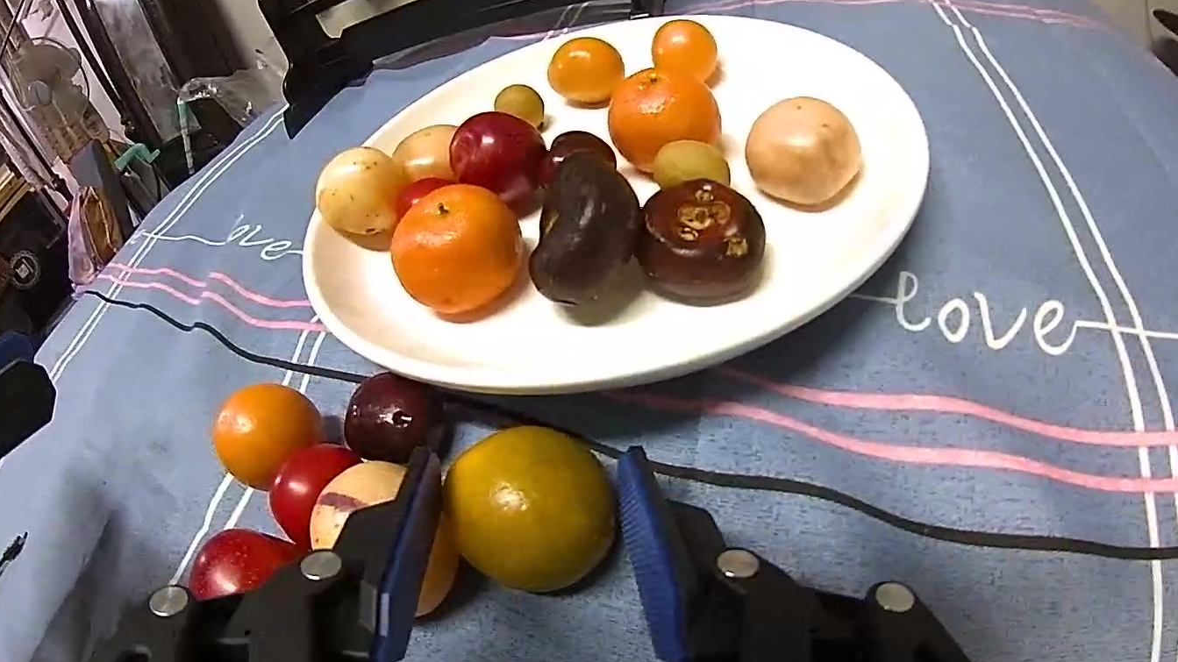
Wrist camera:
Operator: To pick up the mandarin near column 459, row 245, how wide is it across?
Robot: 1.7 in
Operator: To pick up the yellow fruit near column 531, row 507, how wide is it across?
Robot: 1.4 in
Operator: Guess how far the mandarin near column 459, row 245 is from the lens.
Robot: 6.6 in
Operator: Can you tell me which is farther away, the plate or the yellow fruit near column 531, row 507?
Robot: The plate
